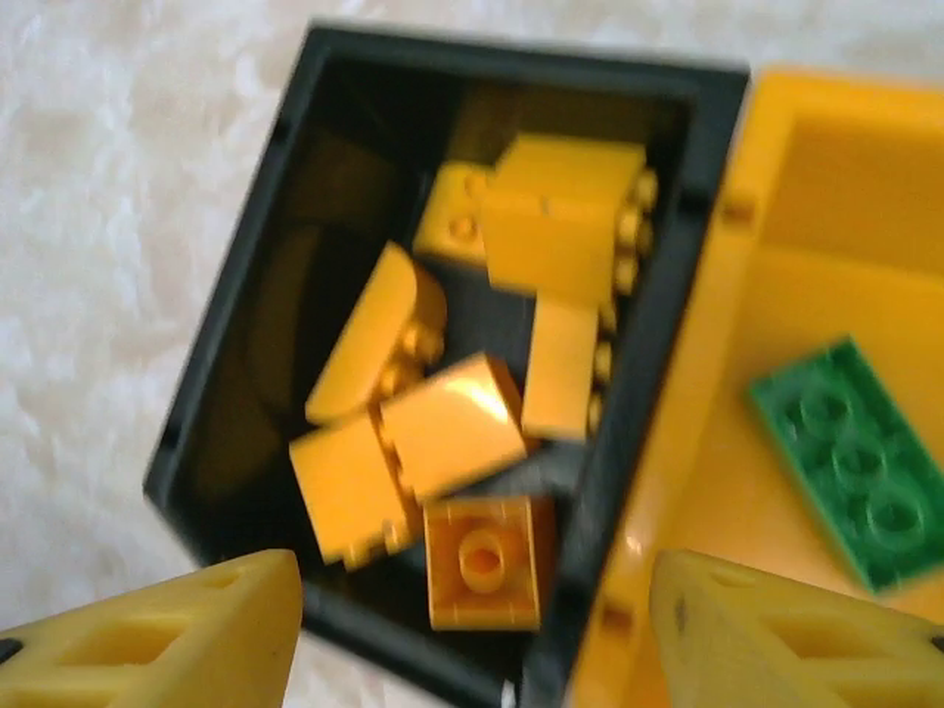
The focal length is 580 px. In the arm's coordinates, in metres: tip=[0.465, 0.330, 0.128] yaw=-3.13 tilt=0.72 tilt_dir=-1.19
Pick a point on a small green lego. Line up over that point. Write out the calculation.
Small green lego: at (863, 468)
Going straight down, the gripper lands at: (551, 539)
Gap right in the image: about 0.084 m
Gap up in the image: about 0.018 m
Image right, in the arm's axes = (cos(yaw), sin(yaw)) = (cos(-3.13), sin(-3.13)) = (-1.000, -0.012)
Image up, in the arm's axes = (-sin(yaw), cos(yaw)) = (0.012, -1.000)
Move = gap right * image right + gap up * image up = 0.084 * (-1.000, -0.012) + 0.018 * (0.012, -1.000) = (-0.084, -0.019) m
Target = tip + move = (0.465, 0.330) + (-0.084, -0.019) = (0.381, 0.311) m
Distance to move = sqrt((-0.084)^2 + (-0.019)^2) = 0.086 m
Lined up to begin with (within 0.02 m)? 0.086 >= 0.02, so no
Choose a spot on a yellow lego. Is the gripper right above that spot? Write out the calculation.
Yellow lego: at (490, 546)
Going straight down, the gripper lands at: (551, 539)
Gap right in the image: about -0.017 m
Gap up in the image: about -0.003 m
Image right, in the arm's axes = (cos(yaw), sin(yaw)) = (cos(-3.13), sin(-3.13)) = (-1.000, -0.012)
Image up, in the arm's axes = (-sin(yaw), cos(yaw)) = (0.012, -1.000)
Move = gap right * image right + gap up * image up = -0.017 * (-1.000, -0.012) + (-0.003) * (0.012, -1.000) = (0.017, 0.003) m
Target = tip + move = (0.465, 0.330) + (0.017, 0.003) = (0.482, 0.333) m
Distance to move = sqrt(0.017^2 + 0.003^2) = 0.017 m
Lined up (within 0.02 m)? 0.017 < 0.02, so yes
